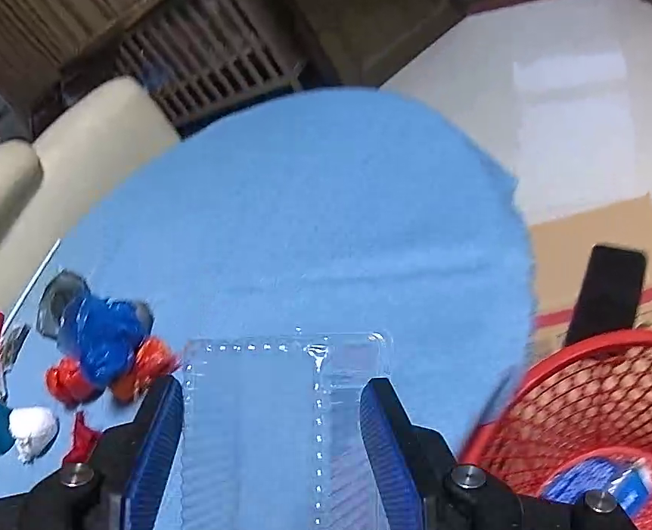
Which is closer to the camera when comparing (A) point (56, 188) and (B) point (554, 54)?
(A) point (56, 188)

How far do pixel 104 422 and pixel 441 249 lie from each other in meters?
0.354

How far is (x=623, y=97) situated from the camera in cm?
126.5

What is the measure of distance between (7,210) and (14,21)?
11.068 ft

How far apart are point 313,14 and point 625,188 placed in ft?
4.604

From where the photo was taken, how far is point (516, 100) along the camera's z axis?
1.535m

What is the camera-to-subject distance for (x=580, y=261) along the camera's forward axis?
47.8cm

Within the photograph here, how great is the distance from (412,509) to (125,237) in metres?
0.697

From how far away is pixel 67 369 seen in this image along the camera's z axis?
1.367 feet

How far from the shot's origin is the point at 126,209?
764 mm

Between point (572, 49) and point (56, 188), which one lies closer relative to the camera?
point (56, 188)

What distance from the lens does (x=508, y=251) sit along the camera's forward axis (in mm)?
336

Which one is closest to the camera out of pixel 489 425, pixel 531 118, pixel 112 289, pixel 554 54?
pixel 489 425

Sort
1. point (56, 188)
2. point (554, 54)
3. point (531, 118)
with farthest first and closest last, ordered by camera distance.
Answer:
point (554, 54)
point (531, 118)
point (56, 188)

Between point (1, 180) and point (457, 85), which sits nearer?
point (1, 180)

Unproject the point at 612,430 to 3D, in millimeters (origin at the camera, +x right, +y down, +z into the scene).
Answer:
(245, 136, 321)

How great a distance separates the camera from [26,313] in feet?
2.293

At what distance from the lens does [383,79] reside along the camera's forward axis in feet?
6.799

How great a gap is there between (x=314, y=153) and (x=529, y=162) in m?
0.986

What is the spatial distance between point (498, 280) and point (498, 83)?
63.72 inches

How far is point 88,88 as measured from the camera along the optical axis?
2.680 m

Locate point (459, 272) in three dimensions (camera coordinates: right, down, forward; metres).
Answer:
(0.100, 0.005, 0.339)

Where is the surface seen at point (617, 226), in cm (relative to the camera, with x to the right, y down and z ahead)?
(35.3, -4.4, 48.0)
